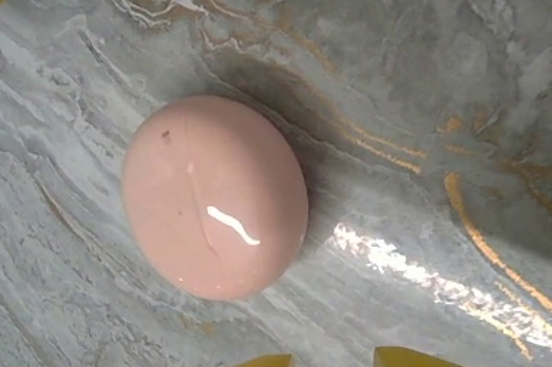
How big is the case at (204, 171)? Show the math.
Real span ≈ 4.7 cm
Edge pixels: (177, 102), (253, 292)
Apparent span = √((253 − 177)² + (292 − 102)²) = 205 px
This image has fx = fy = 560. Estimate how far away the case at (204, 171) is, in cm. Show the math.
Depth = focal length × real span ÷ apparent span = 560 × 4.7 ÷ 205 = 12.8 cm
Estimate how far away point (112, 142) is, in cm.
16.2
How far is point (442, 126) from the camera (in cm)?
11.8
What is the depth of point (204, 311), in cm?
16.1
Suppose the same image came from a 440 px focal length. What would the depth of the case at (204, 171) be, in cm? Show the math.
Depth = focal length × real span ÷ apparent span = 440 × 4.7 ÷ 205 = 10.1 cm
